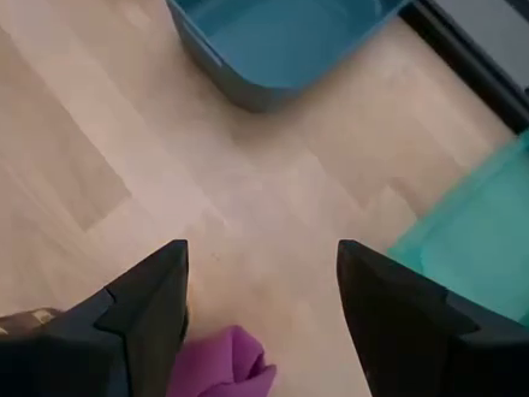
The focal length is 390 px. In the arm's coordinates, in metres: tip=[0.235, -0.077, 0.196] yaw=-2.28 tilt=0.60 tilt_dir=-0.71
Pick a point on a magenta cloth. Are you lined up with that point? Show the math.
Magenta cloth: pixel (221, 372)
Where the gripper would land if lowered straight down: (240, 271)
Error right in the picture ≈ -0.013 m
Error up in the picture ≈ -0.064 m
Picture right, in the arm's axes = (cos(yaw), sin(yaw)) = (cos(-2.28), sin(-2.28)) = (-0.651, -0.759)
Picture up, in the arm's axes = (-sin(yaw), cos(yaw)) = (0.759, -0.651)
Move = error right × picture right + error up × picture up = -0.013 × (-0.651, -0.759) + (-0.064) × (0.759, -0.651) = (-0.040, 0.052) m
Target = tip + move = (0.235, -0.077) + (-0.040, 0.052) = (0.195, -0.025) m
Length of the move = √((-0.040)² + 0.052²) = 0.066 m
Lined up (within 0.02 m)? 0.066 ≥ 0.02, so no
